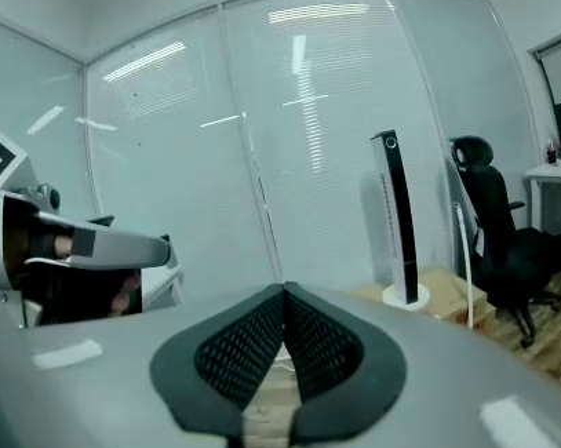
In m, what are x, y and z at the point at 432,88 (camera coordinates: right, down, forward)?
(0.958, -0.798, 0.941)

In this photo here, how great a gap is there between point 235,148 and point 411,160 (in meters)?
1.043

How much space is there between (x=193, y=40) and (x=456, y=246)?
2210mm

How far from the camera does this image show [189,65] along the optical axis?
98.9 centimetres

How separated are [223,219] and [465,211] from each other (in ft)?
5.073

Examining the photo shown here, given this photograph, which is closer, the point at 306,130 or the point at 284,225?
the point at 306,130

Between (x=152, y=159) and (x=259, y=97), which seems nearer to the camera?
(x=259, y=97)

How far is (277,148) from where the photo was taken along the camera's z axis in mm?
1093

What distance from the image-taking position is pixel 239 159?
3.656 feet

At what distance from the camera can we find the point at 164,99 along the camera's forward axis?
104.7 cm

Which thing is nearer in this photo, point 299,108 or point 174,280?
point 299,108

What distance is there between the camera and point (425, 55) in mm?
889

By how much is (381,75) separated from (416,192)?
744mm

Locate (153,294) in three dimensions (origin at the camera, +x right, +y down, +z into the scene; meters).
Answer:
(-0.612, 0.362, 0.936)

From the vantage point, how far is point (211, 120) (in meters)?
1.068

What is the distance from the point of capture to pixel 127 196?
1.203 m

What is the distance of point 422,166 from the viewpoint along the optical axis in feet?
3.521
